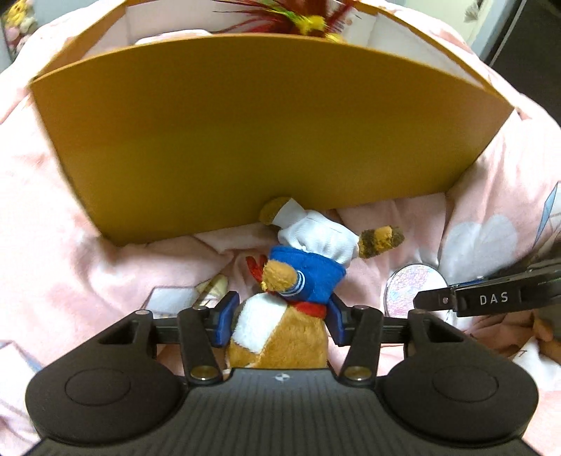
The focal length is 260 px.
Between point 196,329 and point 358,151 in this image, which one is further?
point 358,151

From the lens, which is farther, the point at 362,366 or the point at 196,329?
the point at 196,329

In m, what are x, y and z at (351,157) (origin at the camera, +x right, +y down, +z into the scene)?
(0.039, -0.043, 0.139)

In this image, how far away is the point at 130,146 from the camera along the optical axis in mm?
91

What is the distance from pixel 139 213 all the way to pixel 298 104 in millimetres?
99

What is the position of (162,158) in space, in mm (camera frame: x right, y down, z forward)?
(-53, -33, 103)

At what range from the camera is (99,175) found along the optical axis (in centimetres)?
9.7

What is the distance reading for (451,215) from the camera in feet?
0.673

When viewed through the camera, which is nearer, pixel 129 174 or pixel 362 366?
pixel 362 366

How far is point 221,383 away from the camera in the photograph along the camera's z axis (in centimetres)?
5.6

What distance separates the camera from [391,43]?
0.230 meters

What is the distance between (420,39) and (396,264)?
0.779ft

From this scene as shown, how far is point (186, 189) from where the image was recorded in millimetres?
126

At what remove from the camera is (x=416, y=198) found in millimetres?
213

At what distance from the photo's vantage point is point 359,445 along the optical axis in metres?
0.037

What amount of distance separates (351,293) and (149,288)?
13.9cm

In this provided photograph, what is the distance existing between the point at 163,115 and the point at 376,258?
0.606 ft

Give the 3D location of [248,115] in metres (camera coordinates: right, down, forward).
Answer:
(-0.014, -0.048, 0.098)

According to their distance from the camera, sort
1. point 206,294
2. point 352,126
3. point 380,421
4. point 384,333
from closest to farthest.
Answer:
point 380,421, point 384,333, point 352,126, point 206,294

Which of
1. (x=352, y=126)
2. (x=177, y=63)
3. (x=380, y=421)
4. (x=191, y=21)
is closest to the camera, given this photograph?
(x=380, y=421)

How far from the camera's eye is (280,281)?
119 millimetres

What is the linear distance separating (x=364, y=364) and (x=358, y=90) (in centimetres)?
10.5

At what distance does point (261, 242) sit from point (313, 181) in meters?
0.051
